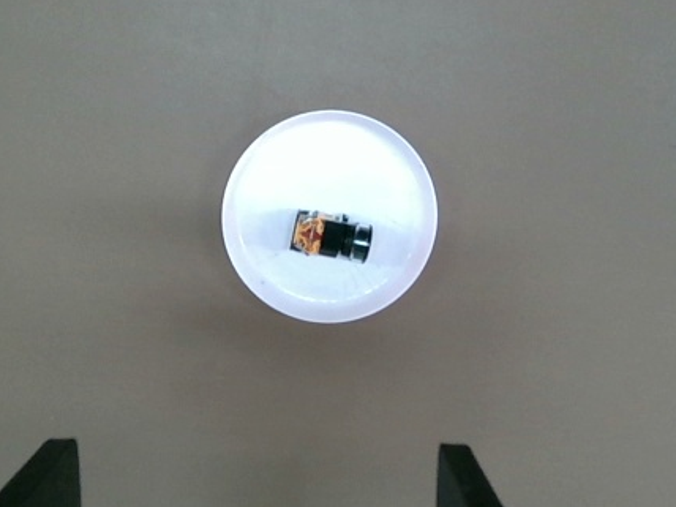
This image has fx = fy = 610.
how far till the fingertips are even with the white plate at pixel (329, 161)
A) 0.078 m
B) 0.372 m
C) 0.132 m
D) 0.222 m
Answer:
B)
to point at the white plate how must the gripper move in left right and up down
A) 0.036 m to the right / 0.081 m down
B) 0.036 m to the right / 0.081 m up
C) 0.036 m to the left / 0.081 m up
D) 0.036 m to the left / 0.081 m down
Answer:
B)
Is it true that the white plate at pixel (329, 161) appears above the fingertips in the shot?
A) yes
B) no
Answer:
A)
